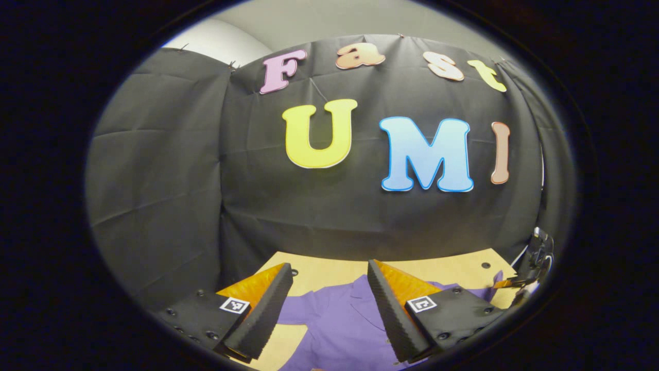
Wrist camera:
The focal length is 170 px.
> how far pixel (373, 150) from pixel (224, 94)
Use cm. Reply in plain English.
A string stretched from pixel (373, 150) to pixel (224, 94) would measure 121.3 centimeters.
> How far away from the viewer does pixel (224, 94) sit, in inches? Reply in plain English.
Seen from the camera, pixel (224, 94) lies at a depth of 34.4 inches.
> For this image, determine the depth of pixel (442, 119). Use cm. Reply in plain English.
The camera is separated from pixel (442, 119) by 54.4 centimeters.
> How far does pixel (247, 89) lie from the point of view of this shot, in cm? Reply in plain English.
The distance from the camera to pixel (247, 89) is 81.5 centimeters.
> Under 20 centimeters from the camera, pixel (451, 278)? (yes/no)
No
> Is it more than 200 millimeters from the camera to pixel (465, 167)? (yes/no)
Yes
